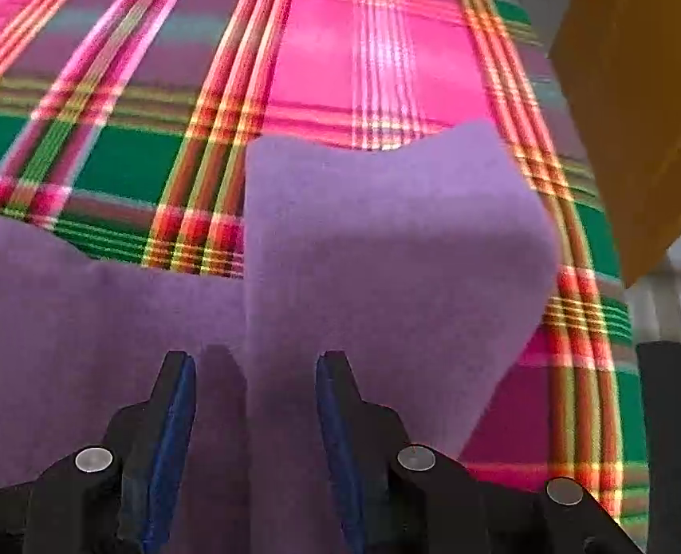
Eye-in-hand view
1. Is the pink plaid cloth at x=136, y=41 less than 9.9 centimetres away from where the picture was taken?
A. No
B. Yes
A
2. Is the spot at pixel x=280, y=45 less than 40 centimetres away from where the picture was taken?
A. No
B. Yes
B
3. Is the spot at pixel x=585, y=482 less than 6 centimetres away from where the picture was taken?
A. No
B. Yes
A
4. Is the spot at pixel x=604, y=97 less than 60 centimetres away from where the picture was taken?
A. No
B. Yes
A
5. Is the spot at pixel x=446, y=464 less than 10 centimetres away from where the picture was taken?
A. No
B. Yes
B
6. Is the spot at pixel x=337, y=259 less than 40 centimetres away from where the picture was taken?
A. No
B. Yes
B
